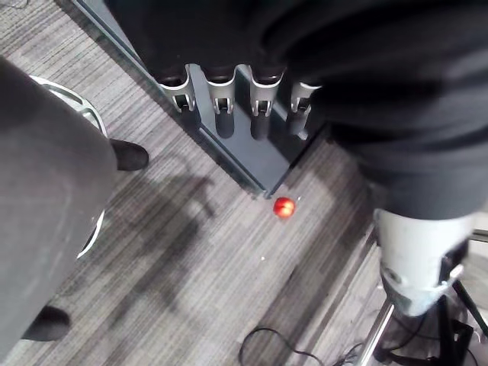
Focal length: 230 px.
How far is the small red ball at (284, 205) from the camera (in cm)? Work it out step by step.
Actual size ~ 5.9 cm
Endpoints: (284, 197), (284, 217)
Apparent size = 217 - 197 = 20 px
Depth = focal length * actual size / apparent size = 230 * 5.9 / 20 = 67.8 cm
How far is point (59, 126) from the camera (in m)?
0.17
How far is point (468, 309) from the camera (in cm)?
100.1
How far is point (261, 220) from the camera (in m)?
0.71
